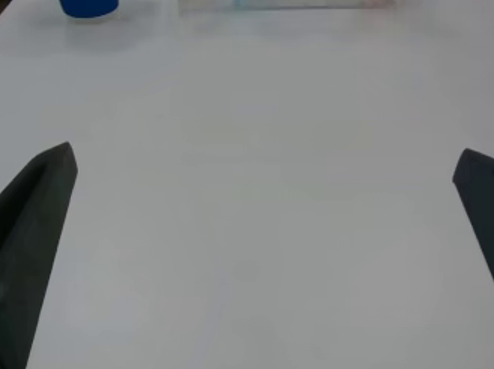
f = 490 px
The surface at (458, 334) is 0.0 cm above the tabletop.
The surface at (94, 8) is 1.6 cm above the tabletop.
